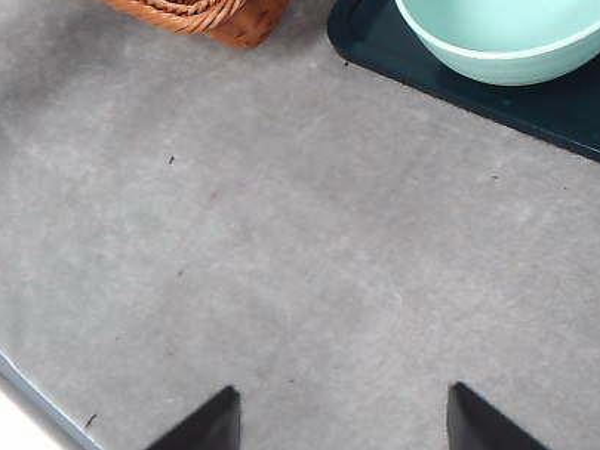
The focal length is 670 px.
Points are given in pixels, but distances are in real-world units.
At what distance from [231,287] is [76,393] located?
106mm

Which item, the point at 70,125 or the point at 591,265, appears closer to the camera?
the point at 591,265

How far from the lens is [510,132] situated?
0.338 m

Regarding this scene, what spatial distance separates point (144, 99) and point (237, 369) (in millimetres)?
200

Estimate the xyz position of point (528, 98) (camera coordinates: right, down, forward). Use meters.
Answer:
(0.117, -0.065, 0.339)

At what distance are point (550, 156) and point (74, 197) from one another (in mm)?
289

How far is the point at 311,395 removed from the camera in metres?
0.323

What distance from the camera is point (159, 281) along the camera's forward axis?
0.385 meters

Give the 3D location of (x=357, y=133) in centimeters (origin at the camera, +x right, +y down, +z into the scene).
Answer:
(3.2, -5.1, 37.3)

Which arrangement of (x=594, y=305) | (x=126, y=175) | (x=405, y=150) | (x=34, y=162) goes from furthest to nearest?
(x=34, y=162), (x=126, y=175), (x=405, y=150), (x=594, y=305)

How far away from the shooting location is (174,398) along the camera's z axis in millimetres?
352

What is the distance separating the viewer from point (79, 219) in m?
0.427

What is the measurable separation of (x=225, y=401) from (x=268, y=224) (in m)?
0.259

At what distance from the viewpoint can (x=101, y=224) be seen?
419 mm

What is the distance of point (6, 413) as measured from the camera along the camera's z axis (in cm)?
39.0

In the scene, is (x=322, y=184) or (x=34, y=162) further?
(x=34, y=162)

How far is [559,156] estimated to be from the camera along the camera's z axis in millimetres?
323

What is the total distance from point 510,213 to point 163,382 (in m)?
0.200

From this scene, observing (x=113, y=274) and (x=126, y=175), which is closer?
(x=113, y=274)

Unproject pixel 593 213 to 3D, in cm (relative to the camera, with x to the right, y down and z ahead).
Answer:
(13.7, -0.5, 30.5)

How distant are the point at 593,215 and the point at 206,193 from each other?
0.213 m

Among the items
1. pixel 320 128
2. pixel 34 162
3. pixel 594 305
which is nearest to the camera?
pixel 594 305

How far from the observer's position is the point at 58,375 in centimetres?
38.7
